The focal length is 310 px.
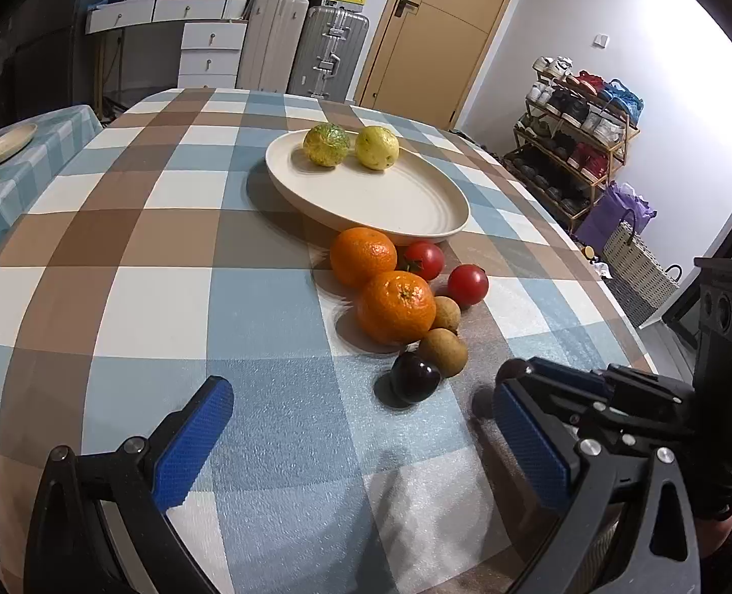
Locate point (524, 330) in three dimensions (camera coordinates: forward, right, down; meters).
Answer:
(0.245, 0.137, 0.030)

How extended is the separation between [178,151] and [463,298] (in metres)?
0.339

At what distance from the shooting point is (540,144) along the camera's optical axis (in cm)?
158.4

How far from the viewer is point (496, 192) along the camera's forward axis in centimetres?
47.0

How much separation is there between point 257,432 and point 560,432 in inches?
5.09

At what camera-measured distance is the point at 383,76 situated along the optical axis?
87.07 inches

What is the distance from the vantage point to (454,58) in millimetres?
2183

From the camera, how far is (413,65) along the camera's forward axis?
2.183 meters

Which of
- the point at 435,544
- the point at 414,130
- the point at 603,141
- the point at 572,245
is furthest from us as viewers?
the point at 603,141

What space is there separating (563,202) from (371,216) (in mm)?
1778

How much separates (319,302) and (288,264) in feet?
0.129

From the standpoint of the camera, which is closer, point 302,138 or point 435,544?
point 435,544

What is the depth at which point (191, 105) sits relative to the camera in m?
0.392

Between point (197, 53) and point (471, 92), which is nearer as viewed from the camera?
point (197, 53)

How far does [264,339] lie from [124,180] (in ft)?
0.768

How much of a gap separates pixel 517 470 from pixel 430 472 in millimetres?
62

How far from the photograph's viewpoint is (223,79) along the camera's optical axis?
1.357m

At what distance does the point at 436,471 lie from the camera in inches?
5.80

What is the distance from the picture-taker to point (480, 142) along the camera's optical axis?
8.336 ft

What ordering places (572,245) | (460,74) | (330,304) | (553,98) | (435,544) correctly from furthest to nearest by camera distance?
(460,74)
(553,98)
(572,245)
(330,304)
(435,544)

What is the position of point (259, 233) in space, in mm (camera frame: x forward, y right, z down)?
(231, -83, -49)

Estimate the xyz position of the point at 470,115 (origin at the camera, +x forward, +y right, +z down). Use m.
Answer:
(2.617, 1.050, -1.802)

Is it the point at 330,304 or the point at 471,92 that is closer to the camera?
the point at 330,304
